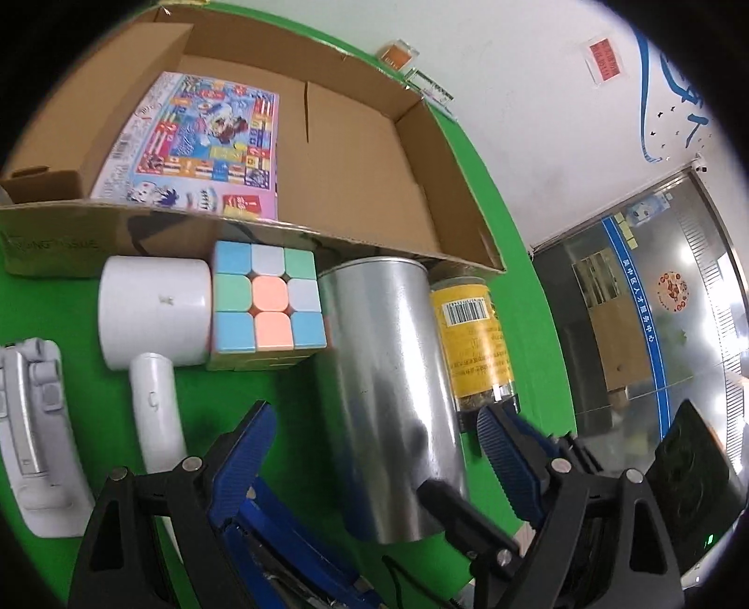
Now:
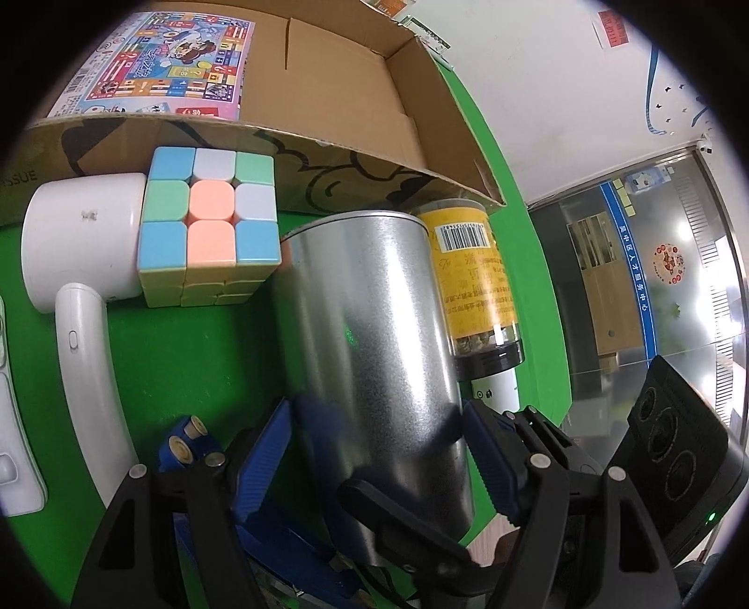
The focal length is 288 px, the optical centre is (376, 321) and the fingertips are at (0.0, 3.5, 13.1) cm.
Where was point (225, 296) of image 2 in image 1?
[274, 365]
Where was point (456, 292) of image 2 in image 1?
[459, 359]
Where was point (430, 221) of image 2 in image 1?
[438, 298]
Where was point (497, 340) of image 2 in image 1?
[496, 397]
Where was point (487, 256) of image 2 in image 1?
[487, 326]
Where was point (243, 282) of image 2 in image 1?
[293, 357]
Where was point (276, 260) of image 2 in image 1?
[323, 344]
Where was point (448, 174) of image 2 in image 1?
[455, 252]
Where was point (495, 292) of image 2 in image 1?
[493, 357]
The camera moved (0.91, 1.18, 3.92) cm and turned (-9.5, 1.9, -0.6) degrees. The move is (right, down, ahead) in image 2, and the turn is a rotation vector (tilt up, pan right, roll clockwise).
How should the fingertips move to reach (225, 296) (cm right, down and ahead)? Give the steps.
Match in image 1: (274, 365)
Lens distortion: too large to triangulate
Estimated depth ≈ 13.8 cm
Right of the camera ≈ -8.0 cm
Down from the camera ≈ -1.3 cm
Offset = (right, down, depth) - fingertips = (-8.0, -1.3, 13.8) - (0.0, 3.5, 13.1) = (-8.0, -4.8, 0.7) cm
Between the fingers? no
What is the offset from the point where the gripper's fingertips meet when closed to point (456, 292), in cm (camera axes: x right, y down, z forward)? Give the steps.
Match in image 1: (459, 359)
Lens distortion: too large to triangulate
Estimated depth ≈ 17.4 cm
Right of the camera ≈ 5.0 cm
Down from the camera ≈ -1.8 cm
Offset = (right, down, depth) - fingertips = (5.0, -1.8, 17.4) - (0.0, 3.5, 13.1) = (5.0, -5.3, 4.3) cm
Between the fingers? no
